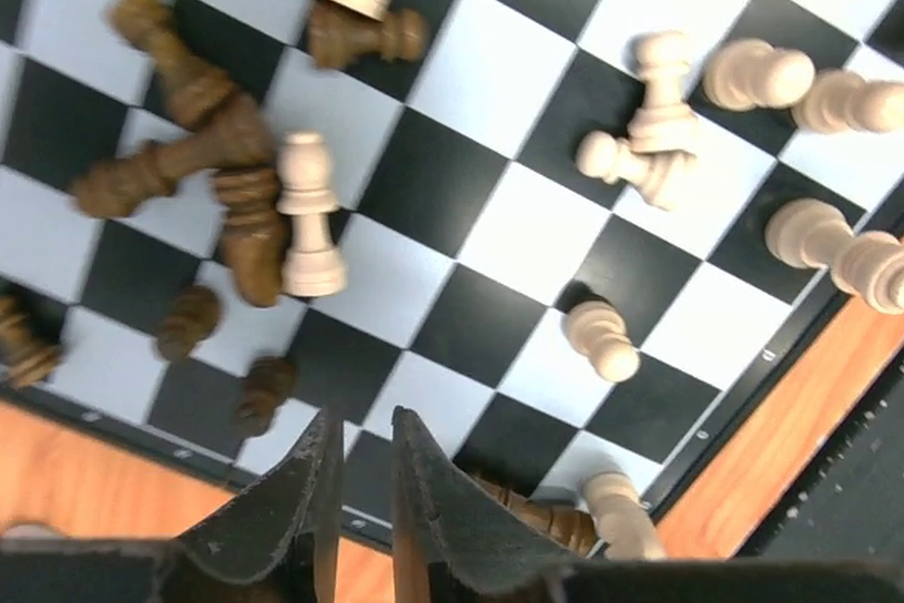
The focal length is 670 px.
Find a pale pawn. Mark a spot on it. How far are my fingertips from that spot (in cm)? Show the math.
Where the fingertips would meet: at (367, 420), depth ≈ 14.9 cm
Pale pawn: at (757, 74), depth ≈ 14.8 cm
Forward = object depth − fingertip depth = 14.8 − 14.9 = -0.1 cm
Right of the fingertips ≈ 8.8 cm
Down from the fingertips ≈ -7.8 cm
Total distance = √(forward² + right² + down²) = √((-0.1)² + 8.8² + (-7.8)²) = 11.8 cm
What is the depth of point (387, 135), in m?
0.176
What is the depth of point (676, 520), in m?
0.248
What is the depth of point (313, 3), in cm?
15.3
